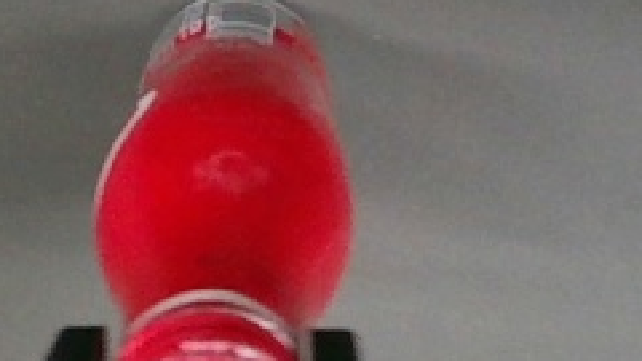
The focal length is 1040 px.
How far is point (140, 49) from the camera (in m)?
0.306
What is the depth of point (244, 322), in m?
0.142
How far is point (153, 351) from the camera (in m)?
0.137
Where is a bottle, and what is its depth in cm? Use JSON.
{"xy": [226, 204], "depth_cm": 17.7}
